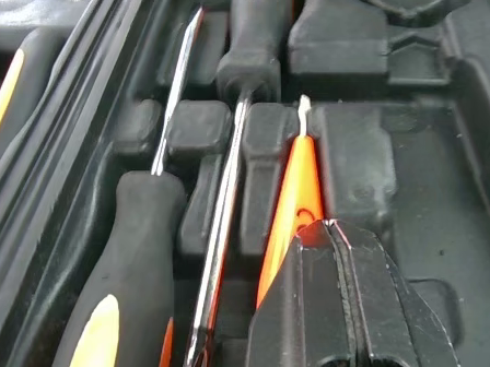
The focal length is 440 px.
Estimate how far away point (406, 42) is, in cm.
15.7
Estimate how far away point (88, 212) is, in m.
0.109
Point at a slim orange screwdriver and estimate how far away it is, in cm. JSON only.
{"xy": [300, 206], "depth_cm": 11.0}
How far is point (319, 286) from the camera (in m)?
0.067
